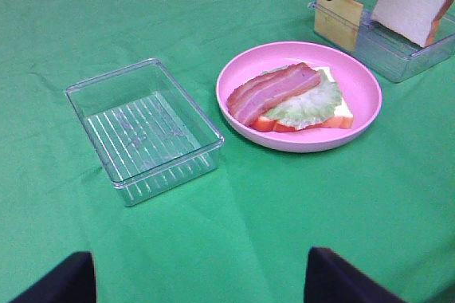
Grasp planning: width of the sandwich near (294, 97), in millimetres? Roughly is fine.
~148 mm.
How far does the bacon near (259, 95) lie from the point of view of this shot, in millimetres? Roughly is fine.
~505 mm.
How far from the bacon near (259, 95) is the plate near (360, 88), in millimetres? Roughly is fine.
~143 mm.
